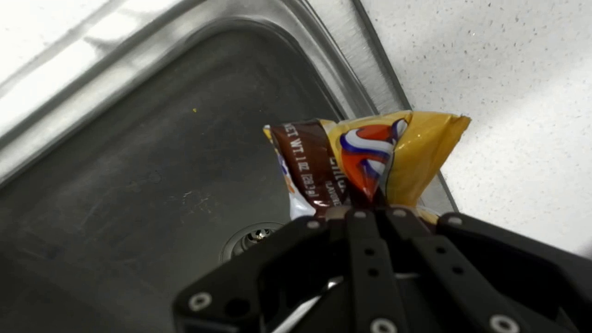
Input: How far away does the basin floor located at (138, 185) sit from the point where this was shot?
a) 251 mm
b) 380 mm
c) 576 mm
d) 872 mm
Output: b
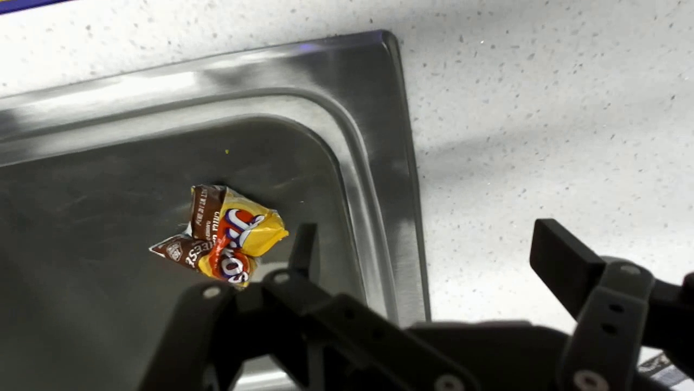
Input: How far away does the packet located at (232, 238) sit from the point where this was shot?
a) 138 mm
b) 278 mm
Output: b
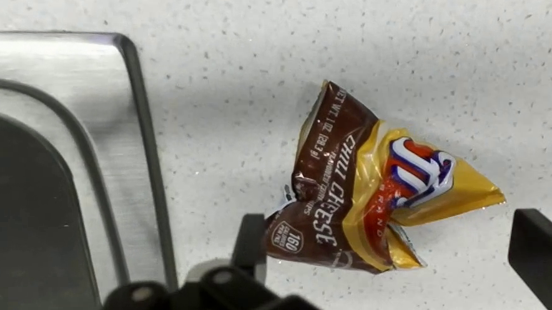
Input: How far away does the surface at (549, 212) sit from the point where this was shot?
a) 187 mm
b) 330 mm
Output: b
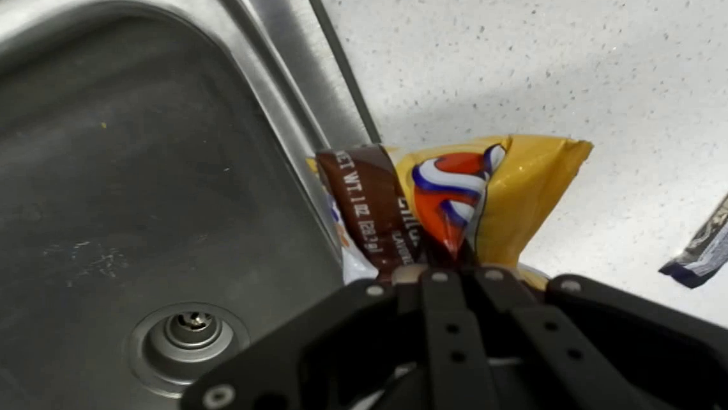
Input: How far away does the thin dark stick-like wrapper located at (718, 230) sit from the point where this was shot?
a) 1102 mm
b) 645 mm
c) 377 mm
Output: c
